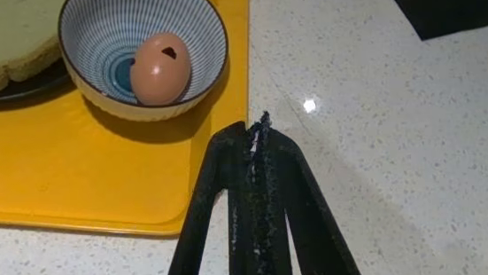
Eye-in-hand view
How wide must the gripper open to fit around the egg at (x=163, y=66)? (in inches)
1.6 inches or so.
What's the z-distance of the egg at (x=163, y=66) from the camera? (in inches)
15.1 inches or so.
